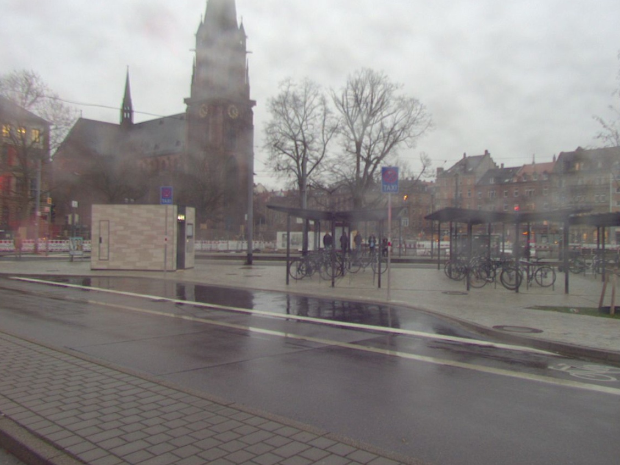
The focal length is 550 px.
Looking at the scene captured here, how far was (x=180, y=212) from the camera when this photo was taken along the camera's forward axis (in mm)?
24110

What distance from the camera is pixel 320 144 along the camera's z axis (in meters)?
68.7

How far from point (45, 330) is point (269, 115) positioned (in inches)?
1309

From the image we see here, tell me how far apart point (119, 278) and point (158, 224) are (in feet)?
12.5

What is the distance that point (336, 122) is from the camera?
218ft

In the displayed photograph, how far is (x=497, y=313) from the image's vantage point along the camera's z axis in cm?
1159

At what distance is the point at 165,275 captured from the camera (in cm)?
2327

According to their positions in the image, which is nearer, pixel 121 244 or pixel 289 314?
pixel 289 314

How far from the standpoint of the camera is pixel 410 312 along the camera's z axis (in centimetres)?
1142

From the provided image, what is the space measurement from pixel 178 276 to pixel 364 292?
30.0 feet

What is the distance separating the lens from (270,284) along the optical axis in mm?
18729

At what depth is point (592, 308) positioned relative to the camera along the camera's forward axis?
542 inches

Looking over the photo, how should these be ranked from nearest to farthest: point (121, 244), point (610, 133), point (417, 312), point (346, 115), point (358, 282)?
1. point (417, 312)
2. point (610, 133)
3. point (358, 282)
4. point (121, 244)
5. point (346, 115)

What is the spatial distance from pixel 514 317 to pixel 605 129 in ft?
17.0

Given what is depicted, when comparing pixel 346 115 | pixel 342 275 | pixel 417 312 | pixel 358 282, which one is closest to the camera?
pixel 417 312

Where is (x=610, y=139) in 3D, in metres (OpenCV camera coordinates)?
(7.04, -2.12, 12.66)

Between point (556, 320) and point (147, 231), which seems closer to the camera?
point (556, 320)

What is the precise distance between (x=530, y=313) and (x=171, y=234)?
51.5 ft

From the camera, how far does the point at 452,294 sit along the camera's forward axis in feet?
53.3

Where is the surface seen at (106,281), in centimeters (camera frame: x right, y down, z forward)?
(-867, 200, 2364)

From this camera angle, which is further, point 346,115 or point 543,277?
point 346,115

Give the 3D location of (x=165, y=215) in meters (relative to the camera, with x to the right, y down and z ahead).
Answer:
(-6.15, -0.70, 23.39)

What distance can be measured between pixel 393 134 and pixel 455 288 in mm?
45737
